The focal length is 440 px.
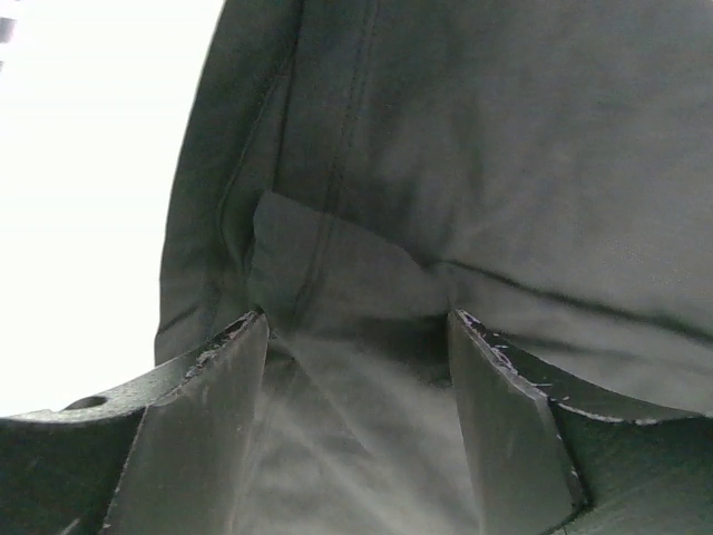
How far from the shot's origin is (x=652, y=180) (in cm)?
13.1

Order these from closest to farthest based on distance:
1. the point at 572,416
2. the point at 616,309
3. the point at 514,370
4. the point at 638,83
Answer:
the point at 572,416 → the point at 514,370 → the point at 638,83 → the point at 616,309

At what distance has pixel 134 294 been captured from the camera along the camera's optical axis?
0.506ft

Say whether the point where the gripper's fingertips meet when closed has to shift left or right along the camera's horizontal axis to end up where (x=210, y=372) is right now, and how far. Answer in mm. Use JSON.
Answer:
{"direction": "left", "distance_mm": 30}

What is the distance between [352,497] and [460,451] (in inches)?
2.17

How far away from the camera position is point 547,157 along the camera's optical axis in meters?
0.13

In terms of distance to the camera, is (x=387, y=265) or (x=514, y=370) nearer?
(x=514, y=370)

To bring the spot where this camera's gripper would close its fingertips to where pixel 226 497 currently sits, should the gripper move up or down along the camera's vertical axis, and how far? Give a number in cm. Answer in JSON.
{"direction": "down", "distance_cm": 3.8}

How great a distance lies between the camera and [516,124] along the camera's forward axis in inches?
4.97

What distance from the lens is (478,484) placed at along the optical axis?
0.361 ft

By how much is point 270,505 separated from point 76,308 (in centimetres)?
12.2

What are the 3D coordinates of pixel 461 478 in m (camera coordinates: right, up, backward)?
(0.043, -0.085, -0.171)

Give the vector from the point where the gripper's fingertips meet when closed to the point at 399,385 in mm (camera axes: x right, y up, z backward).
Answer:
(19, -27, -14)

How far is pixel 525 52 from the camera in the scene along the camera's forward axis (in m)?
0.12

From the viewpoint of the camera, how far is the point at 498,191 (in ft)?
0.45

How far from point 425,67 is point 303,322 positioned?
0.09m

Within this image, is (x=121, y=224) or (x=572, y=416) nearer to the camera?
(x=572, y=416)

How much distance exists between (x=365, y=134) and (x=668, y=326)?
12.6 centimetres

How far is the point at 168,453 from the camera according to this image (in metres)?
0.07

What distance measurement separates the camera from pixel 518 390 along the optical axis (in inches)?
3.19

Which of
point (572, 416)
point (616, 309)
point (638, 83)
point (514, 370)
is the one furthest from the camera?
point (616, 309)

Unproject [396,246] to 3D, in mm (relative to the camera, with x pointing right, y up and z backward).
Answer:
(14, 8, -150)

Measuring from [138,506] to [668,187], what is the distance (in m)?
0.16

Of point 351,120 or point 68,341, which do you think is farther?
point 68,341

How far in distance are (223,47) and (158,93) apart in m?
0.02

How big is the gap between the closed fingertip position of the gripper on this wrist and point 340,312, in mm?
7

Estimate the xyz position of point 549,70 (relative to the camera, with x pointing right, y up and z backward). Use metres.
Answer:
(0.055, 0.056, -0.120)
